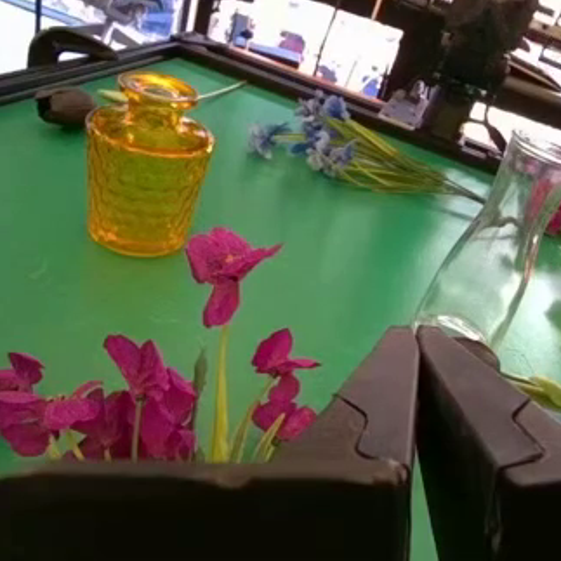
the yellow vase measured width (cm): 6.8
object length the yellow vase (cm): 11.1
the yellow vase distance from viewpoint (cm): 31.6
